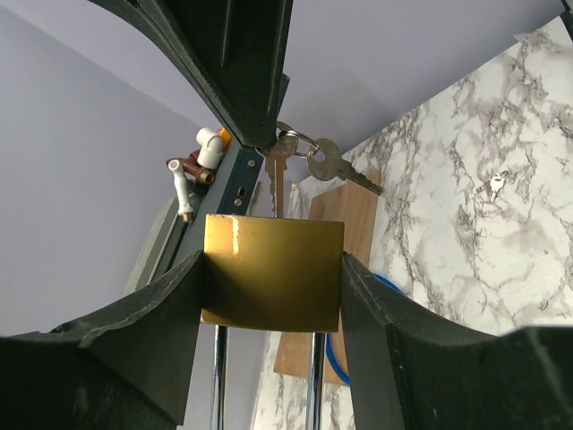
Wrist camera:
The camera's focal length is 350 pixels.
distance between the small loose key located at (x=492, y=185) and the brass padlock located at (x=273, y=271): 52 centimetres.
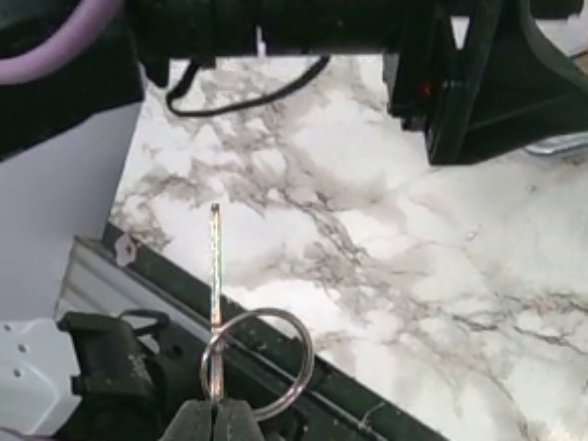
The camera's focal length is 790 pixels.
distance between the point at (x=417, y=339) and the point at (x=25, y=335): 25 centimetres.
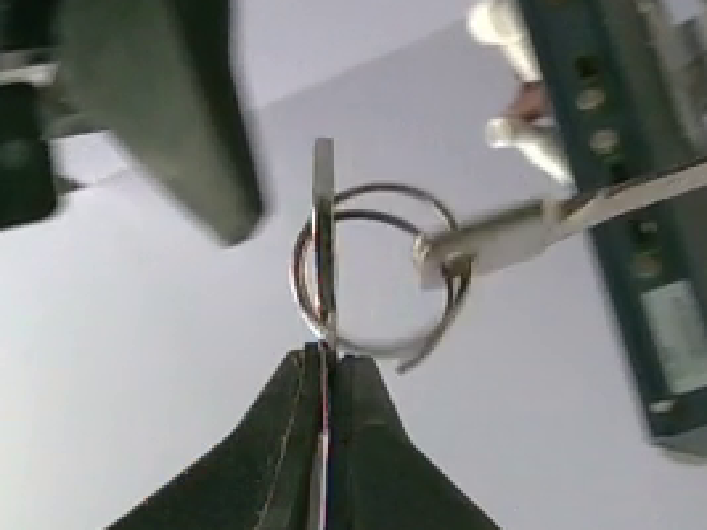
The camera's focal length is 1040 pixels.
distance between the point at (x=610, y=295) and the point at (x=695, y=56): 22 centimetres.
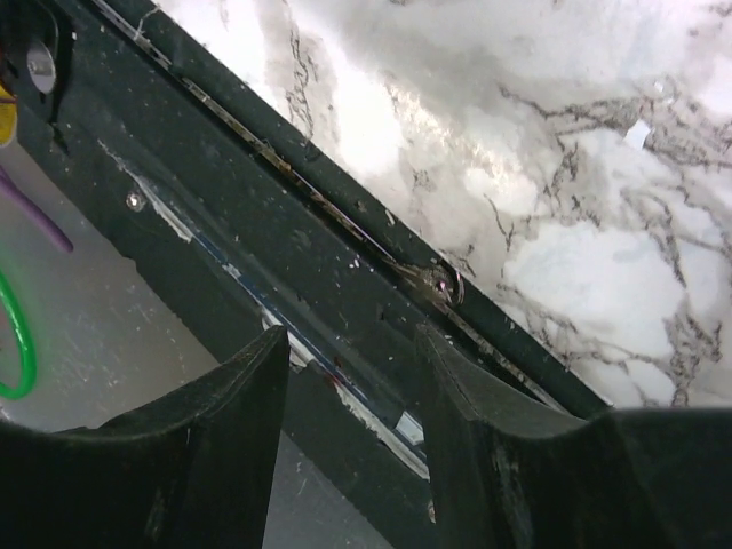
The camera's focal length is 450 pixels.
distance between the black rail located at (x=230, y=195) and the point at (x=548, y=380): 17 centimetres.
